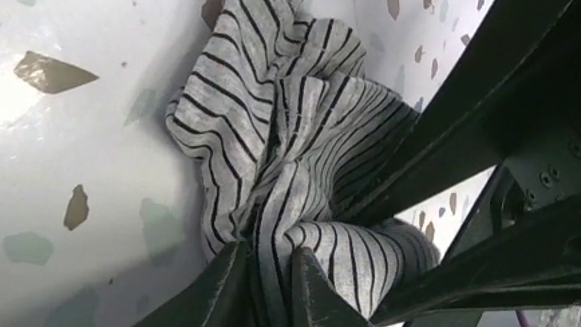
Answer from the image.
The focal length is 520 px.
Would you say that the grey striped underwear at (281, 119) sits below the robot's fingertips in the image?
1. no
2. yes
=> 1.
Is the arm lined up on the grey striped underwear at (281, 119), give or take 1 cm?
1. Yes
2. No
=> 2.
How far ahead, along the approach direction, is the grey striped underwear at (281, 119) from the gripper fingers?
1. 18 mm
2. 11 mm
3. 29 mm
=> 3.
